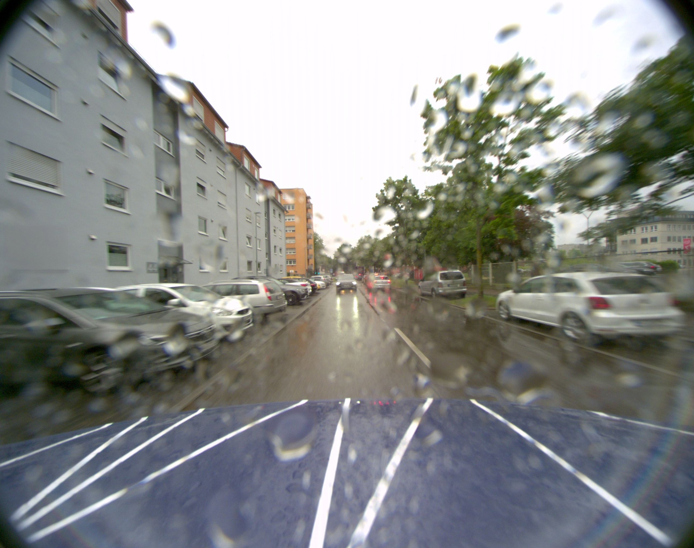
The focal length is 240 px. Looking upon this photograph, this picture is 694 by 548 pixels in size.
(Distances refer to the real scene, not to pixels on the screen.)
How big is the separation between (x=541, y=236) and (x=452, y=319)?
11.3 m

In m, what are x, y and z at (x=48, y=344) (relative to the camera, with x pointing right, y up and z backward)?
(-4.01, -0.91, -3.26)

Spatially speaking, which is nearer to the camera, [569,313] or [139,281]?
[569,313]

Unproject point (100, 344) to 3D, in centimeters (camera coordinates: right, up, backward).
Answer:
(-336, -91, -330)

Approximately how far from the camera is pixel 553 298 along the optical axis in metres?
5.59

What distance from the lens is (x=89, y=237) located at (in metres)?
9.94

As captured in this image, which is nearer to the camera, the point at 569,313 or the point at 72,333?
the point at 72,333

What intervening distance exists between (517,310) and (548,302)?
3.88 ft

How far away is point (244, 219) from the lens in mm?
24855

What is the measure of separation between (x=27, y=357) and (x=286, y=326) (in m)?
5.46

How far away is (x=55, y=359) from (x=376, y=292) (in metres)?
20.9

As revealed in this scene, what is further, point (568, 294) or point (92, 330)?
point (568, 294)

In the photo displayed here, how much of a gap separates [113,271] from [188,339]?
1086 centimetres

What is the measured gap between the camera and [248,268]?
25646mm

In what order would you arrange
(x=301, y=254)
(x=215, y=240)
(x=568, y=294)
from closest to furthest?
(x=568, y=294)
(x=215, y=240)
(x=301, y=254)

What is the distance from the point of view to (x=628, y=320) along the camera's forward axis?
4.52 metres

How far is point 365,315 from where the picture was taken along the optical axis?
9.67m

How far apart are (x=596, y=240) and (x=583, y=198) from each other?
385 centimetres

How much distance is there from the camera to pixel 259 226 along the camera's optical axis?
29001 millimetres

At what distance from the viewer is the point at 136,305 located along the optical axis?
15.5ft

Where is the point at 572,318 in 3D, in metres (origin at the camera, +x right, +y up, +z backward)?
(4.67, -0.87, -5.09)

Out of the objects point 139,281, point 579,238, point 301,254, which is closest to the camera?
point 579,238

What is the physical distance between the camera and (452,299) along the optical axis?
14.3 metres
